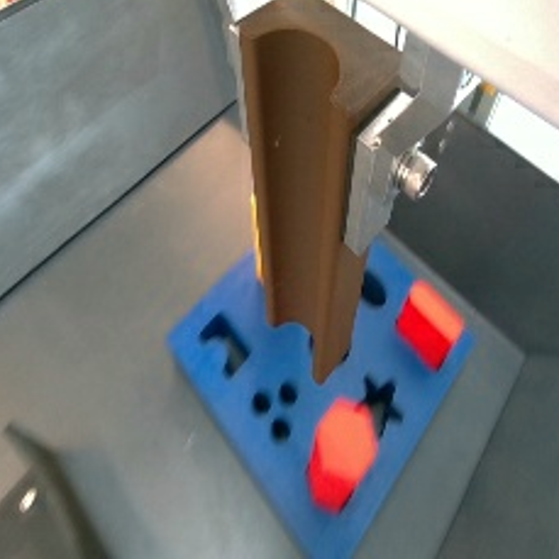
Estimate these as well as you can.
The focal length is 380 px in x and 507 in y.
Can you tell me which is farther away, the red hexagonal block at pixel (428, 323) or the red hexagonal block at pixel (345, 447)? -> red hexagonal block at pixel (428, 323)
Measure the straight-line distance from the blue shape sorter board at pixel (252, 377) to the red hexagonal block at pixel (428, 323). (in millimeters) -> 172
